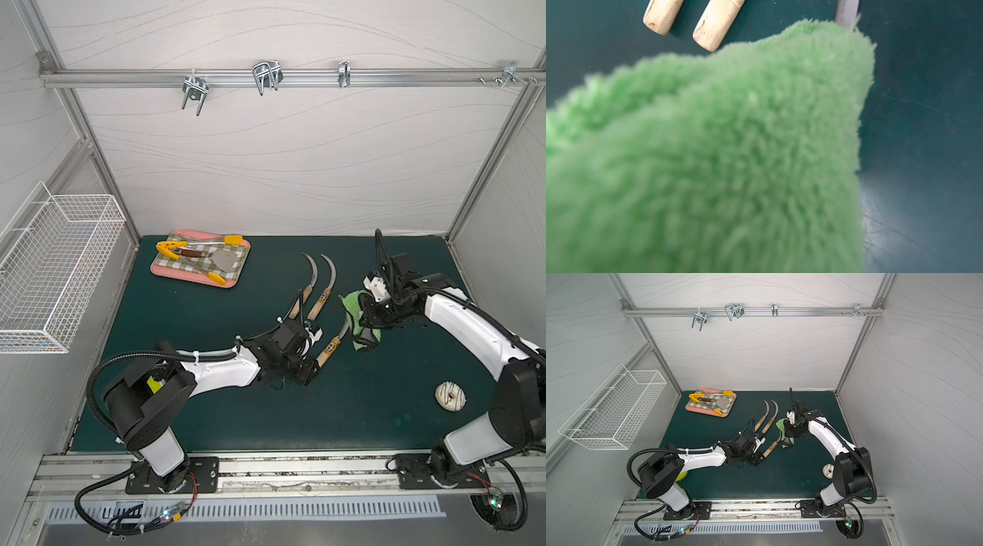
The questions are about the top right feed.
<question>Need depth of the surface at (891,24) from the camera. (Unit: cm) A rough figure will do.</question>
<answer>~17 cm</answer>
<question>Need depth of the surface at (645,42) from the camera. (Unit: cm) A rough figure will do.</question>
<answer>~26 cm</answer>
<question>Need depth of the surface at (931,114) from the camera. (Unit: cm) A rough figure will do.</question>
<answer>~17 cm</answer>
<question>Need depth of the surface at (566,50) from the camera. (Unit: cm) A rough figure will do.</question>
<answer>~31 cm</answer>
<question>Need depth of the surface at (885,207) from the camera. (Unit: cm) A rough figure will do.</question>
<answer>~20 cm</answer>
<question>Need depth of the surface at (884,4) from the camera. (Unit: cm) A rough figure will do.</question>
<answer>~17 cm</answer>
